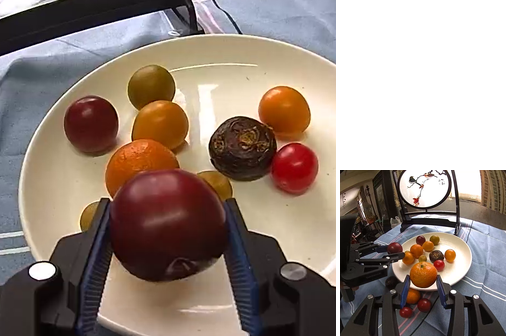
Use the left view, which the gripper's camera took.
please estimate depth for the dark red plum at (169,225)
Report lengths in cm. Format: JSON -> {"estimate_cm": 9.2}
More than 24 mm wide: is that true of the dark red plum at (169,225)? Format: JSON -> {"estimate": true}
